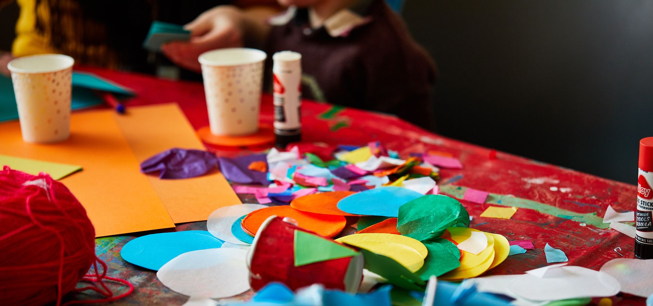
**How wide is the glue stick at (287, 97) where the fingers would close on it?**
Looks like 2.9 cm.

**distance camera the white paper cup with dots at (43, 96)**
Estimated at 88.5 cm.

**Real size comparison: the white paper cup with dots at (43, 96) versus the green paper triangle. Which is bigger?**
bigger is the white paper cup with dots

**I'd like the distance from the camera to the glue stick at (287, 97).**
Around 89.5 cm.

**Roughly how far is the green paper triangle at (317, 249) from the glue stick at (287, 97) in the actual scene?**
Straight line: 31.0 cm.

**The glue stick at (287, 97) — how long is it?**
Probably 10.4 cm.

